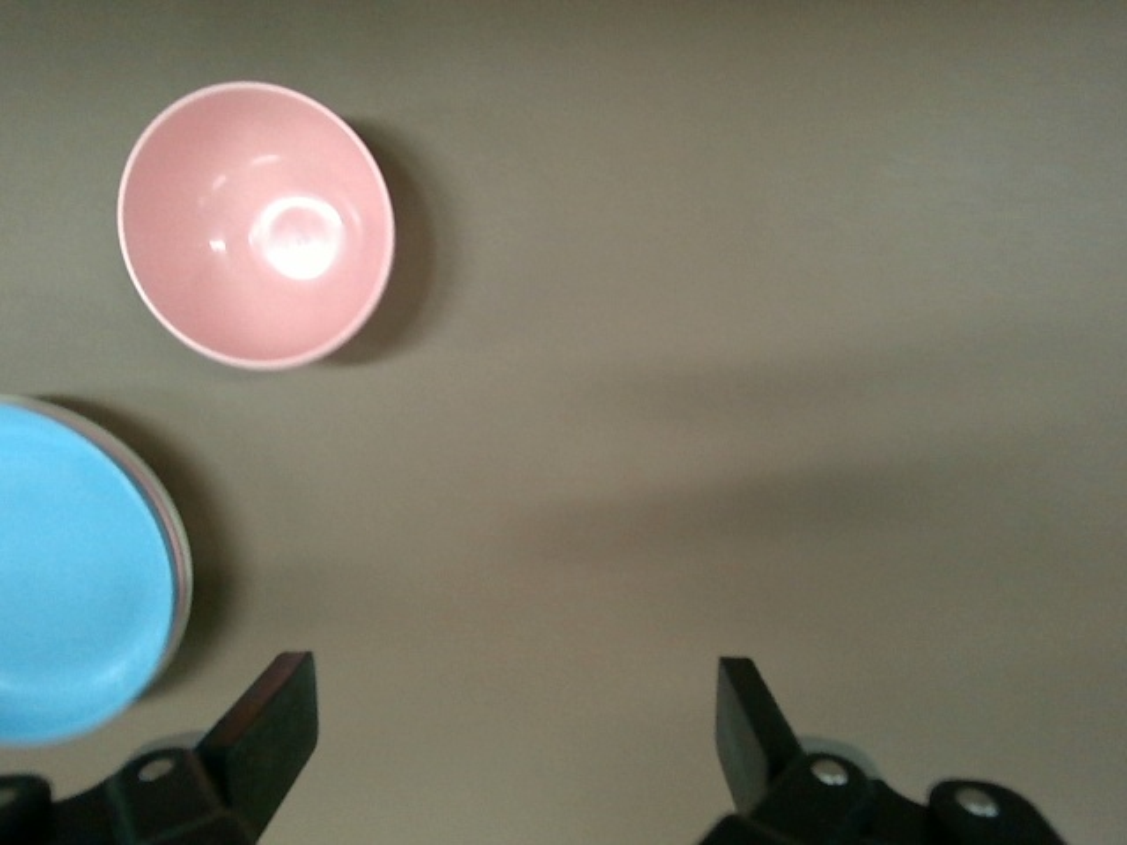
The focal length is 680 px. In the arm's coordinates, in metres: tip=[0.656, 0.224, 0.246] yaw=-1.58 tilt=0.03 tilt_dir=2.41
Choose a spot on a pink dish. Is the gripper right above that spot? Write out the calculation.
Pink dish: pixel (256, 224)
Spot straight below the gripper: (553, 469)
Offset right in the image ≈ -0.162 m
Offset up in the image ≈ 0.142 m
Image right, in the arm's axes = (cos(yaw), sin(yaw)) = (cos(-1.58), sin(-1.58)) = (-0.009, -1.000)
Image up, in the arm's axes = (-sin(yaw), cos(yaw)) = (1.000, -0.009)
Move = offset right × image right + offset up × image up = -0.162 × (-0.009, -1.000) + 0.142 × (1.000, -0.009) = (0.143, 0.161) m
Target = tip + move = (0.656, 0.224) + (0.143, 0.161) = (0.799, 0.385) m
Length of the move = √(0.143² + 0.161²) = 0.215 m
Lined up (within 0.02 m)? 0.215 ≥ 0.02, so no
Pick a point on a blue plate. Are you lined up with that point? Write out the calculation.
Blue plate: pixel (92, 573)
Spot straight below the gripper: (553, 469)
Offset right in the image ≈ -0.272 m
Offset up in the image ≈ -0.057 m
Image right, in the arm's axes = (cos(yaw), sin(yaw)) = (cos(-1.58), sin(-1.58)) = (-0.009, -1.000)
Image up, in the arm's axes = (-sin(yaw), cos(yaw)) = (1.000, -0.009)
Move = offset right × image right + offset up × image up = -0.272 × (-0.009, -1.000) + (-0.057) × (1.000, -0.009) = (-0.055, 0.273) m
Target = tip + move = (0.656, 0.224) + (-0.055, 0.273) = (0.601, 0.497) m
Length of the move = √((-0.055)² + 0.273²) = 0.278 m
Lined up (within 0.02 m)? 0.278 ≥ 0.02, so no
